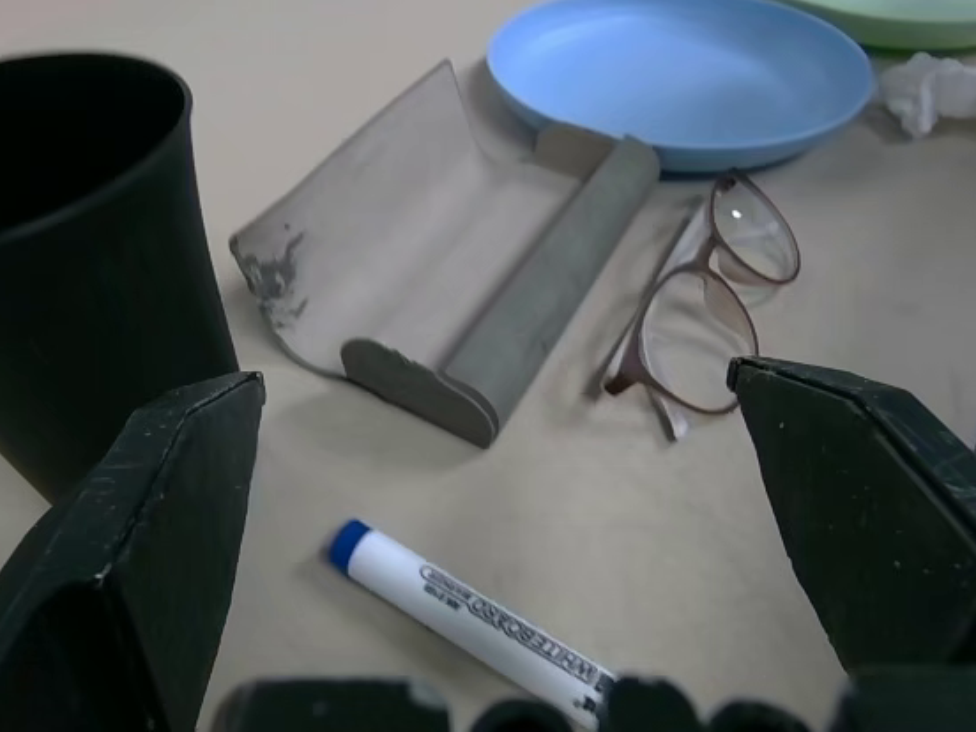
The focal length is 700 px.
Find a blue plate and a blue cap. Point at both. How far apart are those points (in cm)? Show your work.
Blue plate: at (727, 78), depth ≈ 36.7 cm
Blue cap: at (349, 536), depth ≈ 18.0 cm
Gap in the image plane ≈ 25.6 cm
Depth gap = 36.7 - 18.0 = 18.7 cm
Total distance = sqrt(gap in the image plane^2 + depth gap^2) = sqrt(25.6^2 + 18.7^2) = 31.7 cm
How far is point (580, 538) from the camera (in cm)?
18.9
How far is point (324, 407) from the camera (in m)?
0.22
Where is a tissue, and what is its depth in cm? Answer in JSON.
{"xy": [923, 91], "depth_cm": 31.6}
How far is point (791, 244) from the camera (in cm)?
26.6
